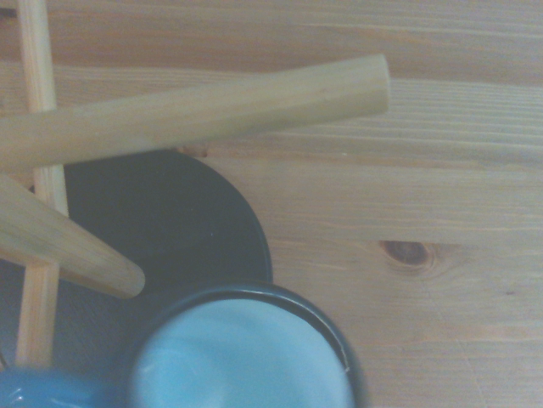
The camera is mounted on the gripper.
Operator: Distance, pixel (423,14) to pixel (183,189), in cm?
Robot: 19.7 cm
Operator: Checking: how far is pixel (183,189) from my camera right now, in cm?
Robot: 29.9 cm
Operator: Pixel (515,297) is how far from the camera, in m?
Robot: 0.301 m
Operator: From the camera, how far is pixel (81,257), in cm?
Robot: 17.6 cm
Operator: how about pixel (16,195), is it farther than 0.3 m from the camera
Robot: Nope
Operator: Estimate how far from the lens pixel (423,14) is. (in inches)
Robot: 13.5 in
